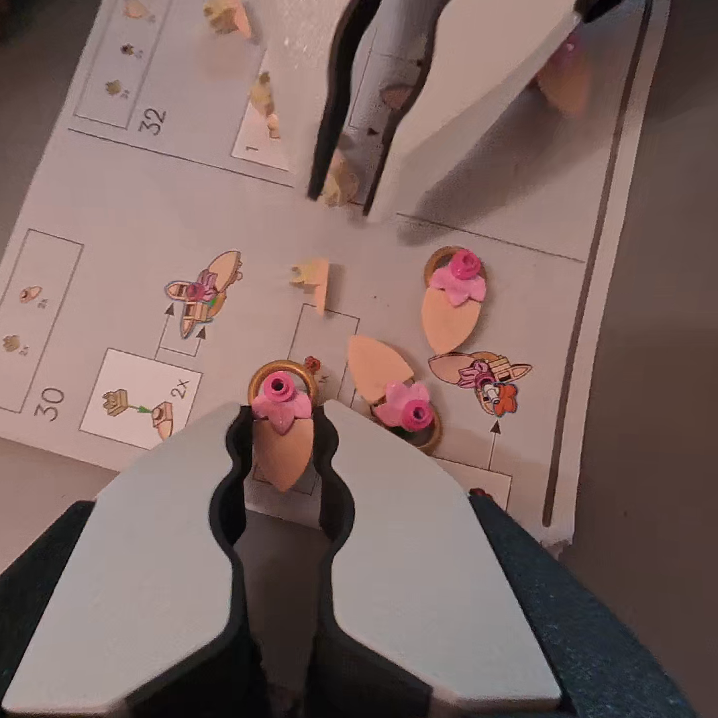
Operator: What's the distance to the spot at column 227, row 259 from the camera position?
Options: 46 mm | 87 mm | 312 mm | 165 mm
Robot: 165 mm
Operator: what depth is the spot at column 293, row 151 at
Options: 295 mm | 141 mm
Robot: 141 mm
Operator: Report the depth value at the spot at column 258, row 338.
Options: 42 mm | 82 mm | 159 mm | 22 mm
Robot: 159 mm
